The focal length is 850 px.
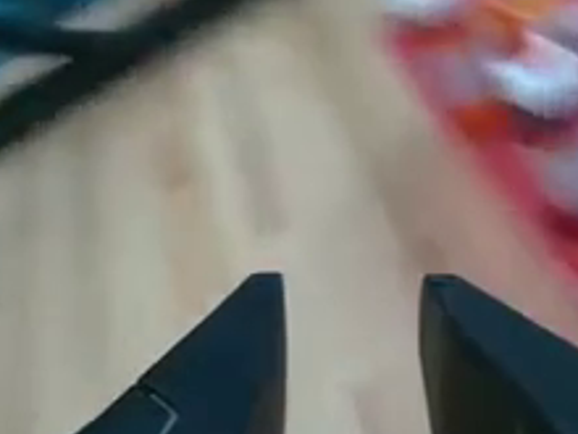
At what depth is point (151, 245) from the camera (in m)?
0.552

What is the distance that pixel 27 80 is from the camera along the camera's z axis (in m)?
0.791

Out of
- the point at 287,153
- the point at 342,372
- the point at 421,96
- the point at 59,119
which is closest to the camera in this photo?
the point at 342,372

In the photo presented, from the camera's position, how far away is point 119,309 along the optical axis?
522 mm

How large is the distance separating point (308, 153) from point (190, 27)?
0.798 ft

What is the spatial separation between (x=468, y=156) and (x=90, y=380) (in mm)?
246

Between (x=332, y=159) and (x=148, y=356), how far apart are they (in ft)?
0.522

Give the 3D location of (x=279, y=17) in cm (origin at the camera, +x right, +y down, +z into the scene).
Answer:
(-0.7, -16.1, 68.6)

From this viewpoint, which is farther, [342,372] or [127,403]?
[342,372]

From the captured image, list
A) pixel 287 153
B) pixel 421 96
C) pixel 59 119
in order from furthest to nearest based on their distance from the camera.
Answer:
1. pixel 59 119
2. pixel 287 153
3. pixel 421 96

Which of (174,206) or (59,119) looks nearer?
(174,206)

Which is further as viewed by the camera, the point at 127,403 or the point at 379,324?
the point at 379,324

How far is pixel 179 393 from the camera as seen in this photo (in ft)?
0.242

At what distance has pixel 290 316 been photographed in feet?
1.475

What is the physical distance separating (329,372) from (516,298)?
0.307ft

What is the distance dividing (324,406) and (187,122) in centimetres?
30.0

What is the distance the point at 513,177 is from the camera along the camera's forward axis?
17.30 inches

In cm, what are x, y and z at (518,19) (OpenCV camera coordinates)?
(11.3, -9.7, 41.8)

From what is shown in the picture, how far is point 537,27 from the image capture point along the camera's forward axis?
0.421m

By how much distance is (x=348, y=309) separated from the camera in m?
0.433

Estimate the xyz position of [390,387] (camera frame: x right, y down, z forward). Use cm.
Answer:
(4.5, 7.6, 38.8)

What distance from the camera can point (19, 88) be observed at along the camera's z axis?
787 mm
